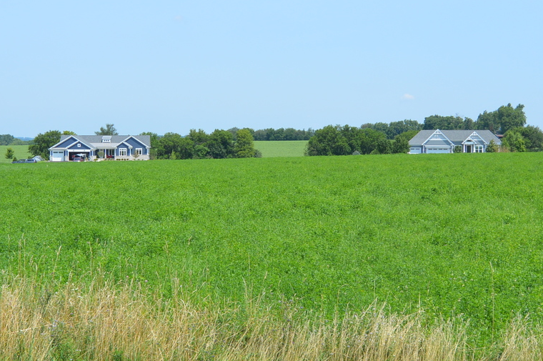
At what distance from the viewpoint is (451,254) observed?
1353cm

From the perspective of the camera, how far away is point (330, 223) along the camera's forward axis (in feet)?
57.3

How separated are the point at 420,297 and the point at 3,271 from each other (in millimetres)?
6701

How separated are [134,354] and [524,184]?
2541 centimetres

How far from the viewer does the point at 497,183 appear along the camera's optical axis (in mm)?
28720

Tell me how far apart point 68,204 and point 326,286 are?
1336cm

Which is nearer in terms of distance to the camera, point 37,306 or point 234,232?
point 37,306

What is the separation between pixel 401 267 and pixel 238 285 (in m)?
3.31

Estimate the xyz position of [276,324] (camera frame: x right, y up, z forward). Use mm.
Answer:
(55, -1704, 7560)

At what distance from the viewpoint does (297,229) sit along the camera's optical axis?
16305mm

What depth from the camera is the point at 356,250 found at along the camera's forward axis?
13.6 meters

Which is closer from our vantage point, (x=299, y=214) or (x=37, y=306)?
(x=37, y=306)

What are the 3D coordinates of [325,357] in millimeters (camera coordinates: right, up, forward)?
(560, -1860, 6765)

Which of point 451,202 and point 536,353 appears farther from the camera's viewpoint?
point 451,202

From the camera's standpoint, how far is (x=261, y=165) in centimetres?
4524

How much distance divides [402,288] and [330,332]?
3.72m

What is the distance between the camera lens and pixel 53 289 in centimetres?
907

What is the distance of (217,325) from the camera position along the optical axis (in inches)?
296

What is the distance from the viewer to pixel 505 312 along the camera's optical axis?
9.44m

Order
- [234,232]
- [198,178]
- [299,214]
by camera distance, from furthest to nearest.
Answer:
1. [198,178]
2. [299,214]
3. [234,232]

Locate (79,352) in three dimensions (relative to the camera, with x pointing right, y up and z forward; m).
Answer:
(-1.92, -1.71, 6.29)

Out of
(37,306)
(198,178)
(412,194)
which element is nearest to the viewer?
(37,306)

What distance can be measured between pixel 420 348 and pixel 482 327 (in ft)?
7.77
